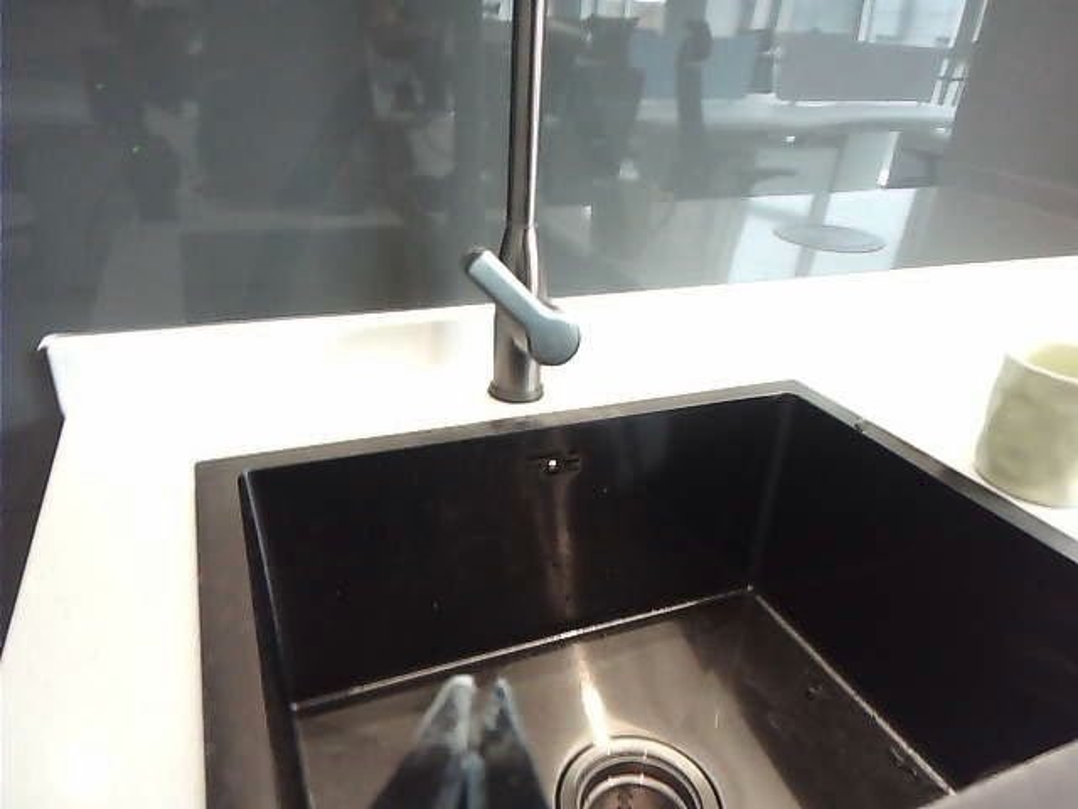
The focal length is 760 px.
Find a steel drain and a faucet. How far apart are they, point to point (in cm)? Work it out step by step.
Steel drain: pixel (630, 771), depth ≈ 54.9 cm
Faucet: pixel (536, 336), depth ≈ 54.6 cm
Gap in the image plane ≈ 31.8 cm
Depth gap = 54.9 - 54.6 = 0.3 cm
Straight-line distance = √(gap in the image plane² + depth gap²) = √(31.8² + 0.3²) = 31.8 cm
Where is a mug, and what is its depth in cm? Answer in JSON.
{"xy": [1028, 447], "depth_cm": 51.6}
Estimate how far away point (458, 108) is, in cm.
61.4
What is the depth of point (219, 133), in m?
0.56
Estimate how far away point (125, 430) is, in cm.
54.9
